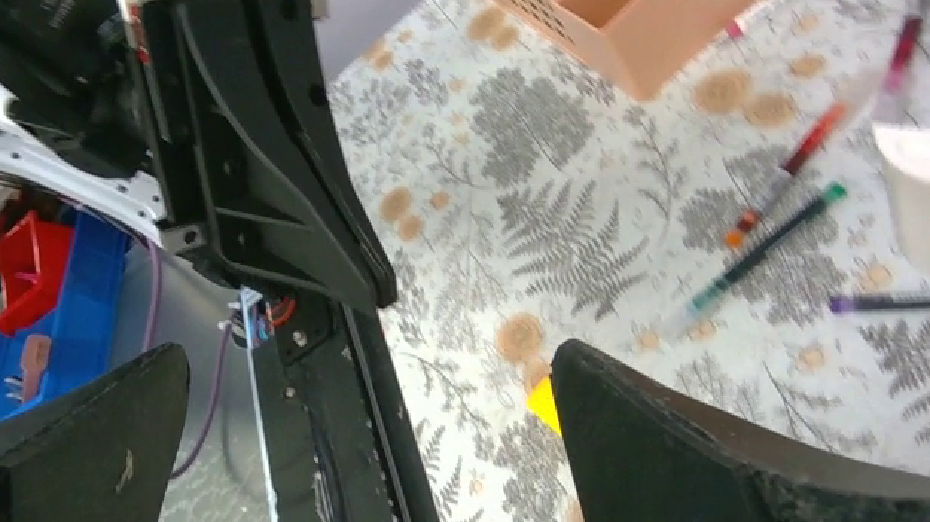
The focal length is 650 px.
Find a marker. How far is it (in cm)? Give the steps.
Position in the image: (703, 304)
Opposite edges: (662, 336), (844, 187)
Size in the image = sqrt((844 - 662)^2 + (336 - 187)^2) = 235 px
Actual size: about 14.1 cm
Depth = focal length * actual size / size in the image = 650 * 14.1 / 235 = 39.0 cm
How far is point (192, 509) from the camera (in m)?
0.658
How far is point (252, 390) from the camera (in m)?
0.673
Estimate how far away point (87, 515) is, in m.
0.097
